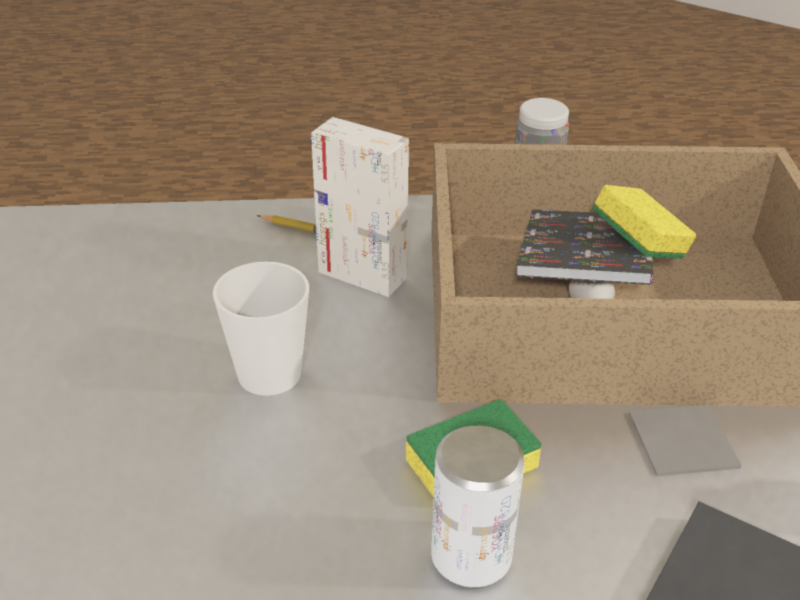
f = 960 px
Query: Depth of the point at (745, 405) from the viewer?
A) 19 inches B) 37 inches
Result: B)
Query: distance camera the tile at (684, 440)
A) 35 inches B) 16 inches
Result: A)
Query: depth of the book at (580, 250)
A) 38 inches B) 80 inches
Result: A)
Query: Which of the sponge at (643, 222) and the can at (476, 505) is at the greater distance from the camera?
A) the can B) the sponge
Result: B)
